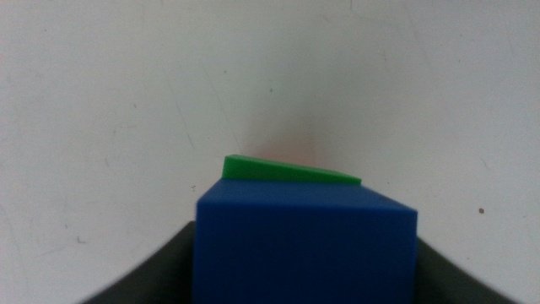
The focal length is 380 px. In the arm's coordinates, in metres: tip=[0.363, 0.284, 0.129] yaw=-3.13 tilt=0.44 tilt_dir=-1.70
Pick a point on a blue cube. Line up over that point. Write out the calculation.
Blue cube: at (302, 241)
Spot straight below the gripper: (288, 256)
Gap right in the image: about 0.001 m
Gap up in the image: about 0.008 m
Image right, in the arm's axes = (cos(yaw), sin(yaw)) = (cos(-3.13), sin(-3.13)) = (-1.000, -0.012)
Image up, in the arm's axes = (-sin(yaw), cos(yaw)) = (0.012, -1.000)
Move = gap right * image right + gap up * image up = 0.001 * (-1.000, -0.012) + 0.008 * (0.012, -1.000) = (-0.001, -0.008) m
New position = tip + move = (0.363, 0.284) + (-0.001, -0.008) = (0.362, 0.276) m
Distance to move = sqrt((-0.001)^2 + (-0.008)^2) = 0.008 m
Lined up before moving (within 0.02 m)? 0.008 < 0.02, so yes
